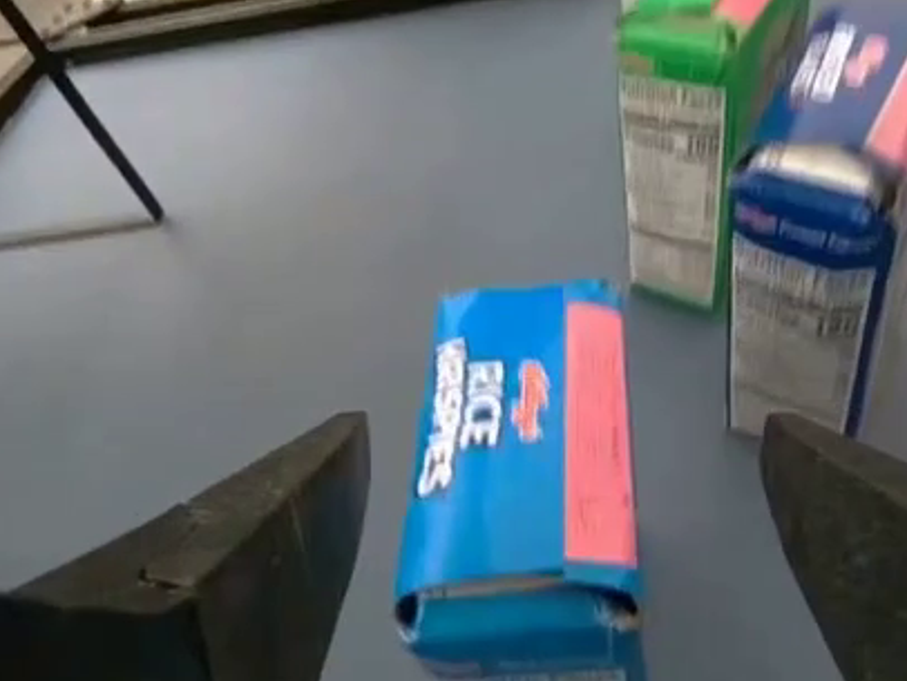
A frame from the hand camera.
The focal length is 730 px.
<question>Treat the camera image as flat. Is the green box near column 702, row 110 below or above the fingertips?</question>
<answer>The green box near column 702, row 110 appears above the fingertips in the camera image.</answer>
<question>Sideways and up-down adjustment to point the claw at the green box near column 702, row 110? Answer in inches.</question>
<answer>Shift 2.0 inches right and 1.6 inches up.</answer>
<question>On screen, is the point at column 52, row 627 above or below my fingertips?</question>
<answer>The point at column 52, row 627 appears below the fingertips in the picture.</answer>
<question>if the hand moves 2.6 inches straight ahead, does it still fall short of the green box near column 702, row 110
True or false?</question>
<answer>true</answer>
